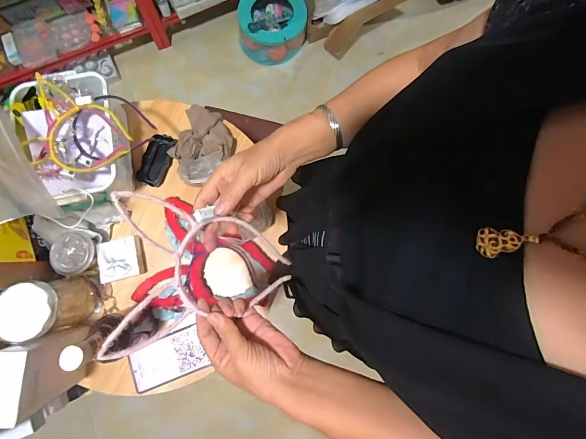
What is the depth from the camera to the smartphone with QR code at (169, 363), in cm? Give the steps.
Opposite edges: (132, 377), (203, 348)
True size across the view ≈ 14.2 cm
Apparent size = √((203 − 132)² + (377 − 348)²) = 77 px
Focal length ≈ 330 px
Depth = focal length × true size ÷ apparent size = 330 × 14.2 ÷ 77 = 60.9 cm
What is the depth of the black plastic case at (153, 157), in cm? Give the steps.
Opposite edges: (167, 135), (146, 185)
True size across the view ≈ 11.3 cm
Apparent size = √((167 − 146)² + (185 − 135)²) = 54 px
Depth = focal length × true size ÷ apparent size = 330 × 11.3 ÷ 54 = 69.1 cm
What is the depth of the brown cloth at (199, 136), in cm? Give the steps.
Opposite edges: (169, 151), (234, 151)
True size across the view ≈ 13.5 cm
Apparent size = 234 − 169 = 65 px
Depth = focal length × true size ÷ apparent size = 330 × 13.5 ÷ 65 = 68.5 cm
